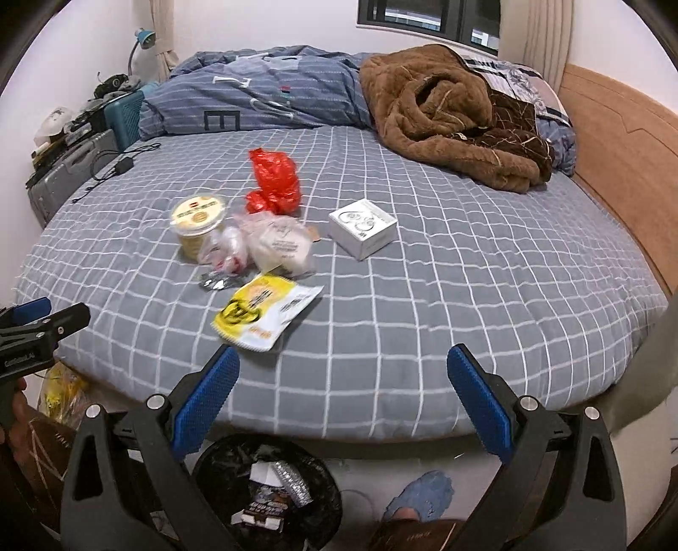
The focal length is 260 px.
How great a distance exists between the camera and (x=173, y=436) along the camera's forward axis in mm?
54

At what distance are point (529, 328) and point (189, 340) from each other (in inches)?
16.85

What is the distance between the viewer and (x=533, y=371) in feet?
0.819

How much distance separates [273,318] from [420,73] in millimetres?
879

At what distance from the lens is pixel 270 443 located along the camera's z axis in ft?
1.298

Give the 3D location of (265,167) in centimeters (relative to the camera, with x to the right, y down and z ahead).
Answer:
(-11.8, -16.0, 34.8)

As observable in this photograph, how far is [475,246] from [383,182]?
0.777ft

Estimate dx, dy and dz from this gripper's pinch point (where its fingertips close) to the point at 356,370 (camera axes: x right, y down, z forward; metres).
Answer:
(0.009, 0.056, 0.118)

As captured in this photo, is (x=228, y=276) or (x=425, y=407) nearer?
(x=425, y=407)

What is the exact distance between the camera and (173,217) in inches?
11.74

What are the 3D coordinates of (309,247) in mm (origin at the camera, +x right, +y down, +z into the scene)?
(-47, -38, 336)

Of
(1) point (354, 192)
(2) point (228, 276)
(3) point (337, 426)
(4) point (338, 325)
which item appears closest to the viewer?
(3) point (337, 426)

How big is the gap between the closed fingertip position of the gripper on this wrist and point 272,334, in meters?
0.123

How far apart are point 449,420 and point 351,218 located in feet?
0.939

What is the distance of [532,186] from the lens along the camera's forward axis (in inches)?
25.08

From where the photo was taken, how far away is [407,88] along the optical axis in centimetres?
65.4

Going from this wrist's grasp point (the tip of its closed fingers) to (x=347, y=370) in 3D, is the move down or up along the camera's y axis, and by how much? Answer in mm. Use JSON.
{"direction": "down", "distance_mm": 56}

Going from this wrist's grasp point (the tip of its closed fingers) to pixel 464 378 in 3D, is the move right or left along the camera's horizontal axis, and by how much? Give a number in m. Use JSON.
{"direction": "right", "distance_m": 0.047}

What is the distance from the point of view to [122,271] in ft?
0.998

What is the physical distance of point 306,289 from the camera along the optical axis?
0.957ft

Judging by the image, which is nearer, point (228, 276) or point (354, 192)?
point (228, 276)

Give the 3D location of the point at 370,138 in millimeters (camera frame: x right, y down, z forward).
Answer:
(81, -445, 759)

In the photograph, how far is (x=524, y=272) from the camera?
1.192 feet

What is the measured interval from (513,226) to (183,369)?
0.596 metres

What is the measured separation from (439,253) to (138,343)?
43.6 centimetres

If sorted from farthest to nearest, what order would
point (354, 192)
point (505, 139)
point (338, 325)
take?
1. point (505, 139)
2. point (354, 192)
3. point (338, 325)

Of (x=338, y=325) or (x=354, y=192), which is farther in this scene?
(x=354, y=192)
